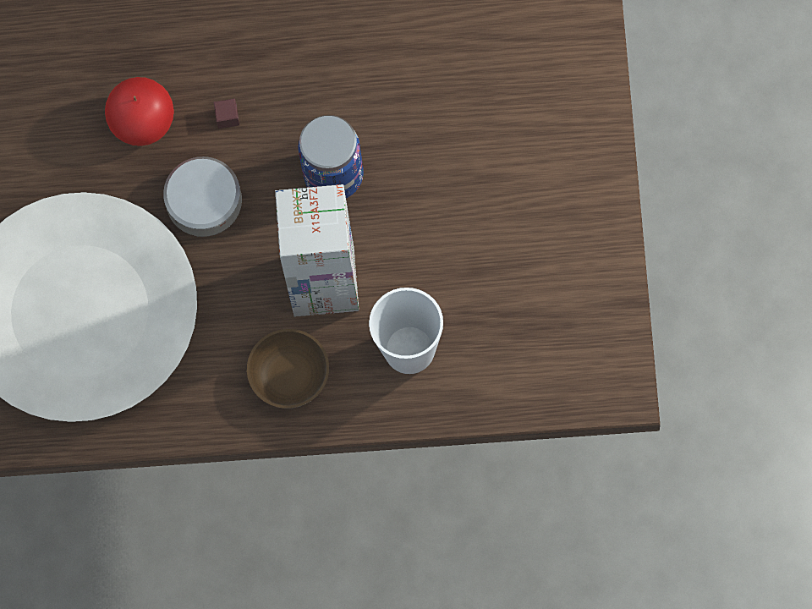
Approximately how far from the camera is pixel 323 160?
11.413ft

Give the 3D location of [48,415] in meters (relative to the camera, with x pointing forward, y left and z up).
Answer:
(3.495, 0.389, -0.121)

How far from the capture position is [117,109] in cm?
355.3

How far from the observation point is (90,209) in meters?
3.570

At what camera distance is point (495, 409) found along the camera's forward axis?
350.1 centimetres

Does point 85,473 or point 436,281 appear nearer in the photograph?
point 436,281

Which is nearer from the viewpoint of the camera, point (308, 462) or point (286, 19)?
point (286, 19)

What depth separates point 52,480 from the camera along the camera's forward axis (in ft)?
14.494

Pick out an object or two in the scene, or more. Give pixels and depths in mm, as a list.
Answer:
- bowl (288, 368): 3520 mm
- jar (331, 154): 3480 mm

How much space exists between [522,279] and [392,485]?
90.9 cm

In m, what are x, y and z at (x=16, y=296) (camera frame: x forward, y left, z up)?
(3.556, 0.432, 0.009)

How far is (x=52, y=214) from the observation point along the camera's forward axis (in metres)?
3.570

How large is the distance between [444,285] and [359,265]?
0.098m

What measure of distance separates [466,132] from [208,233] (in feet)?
1.022

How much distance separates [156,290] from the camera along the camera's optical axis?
354.8 centimetres

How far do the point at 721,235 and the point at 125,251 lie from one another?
3.913ft

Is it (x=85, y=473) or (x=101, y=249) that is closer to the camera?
(x=101, y=249)

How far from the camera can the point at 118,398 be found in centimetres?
350.2
